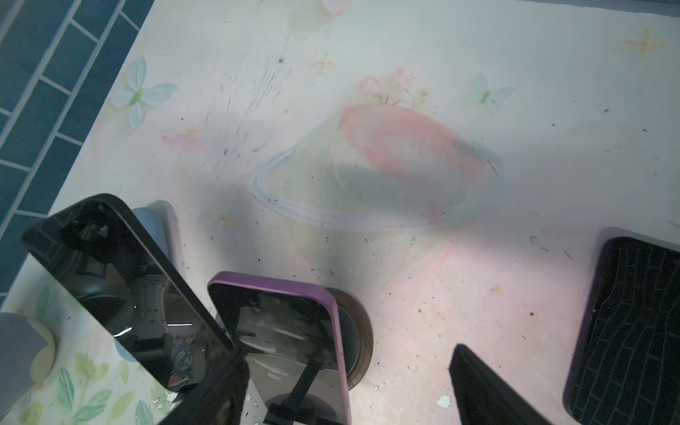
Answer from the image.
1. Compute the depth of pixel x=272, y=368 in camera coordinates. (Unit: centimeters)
Approximately 16 cm.
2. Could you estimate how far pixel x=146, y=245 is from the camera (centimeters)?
Somewhere near 13 cm.
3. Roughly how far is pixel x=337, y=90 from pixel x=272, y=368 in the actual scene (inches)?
It comes to 11 in.
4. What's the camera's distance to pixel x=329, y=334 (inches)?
The camera is 5 in from pixel x=329, y=334.
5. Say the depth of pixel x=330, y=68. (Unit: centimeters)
31 cm, roughly.
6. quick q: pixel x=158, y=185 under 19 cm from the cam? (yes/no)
no
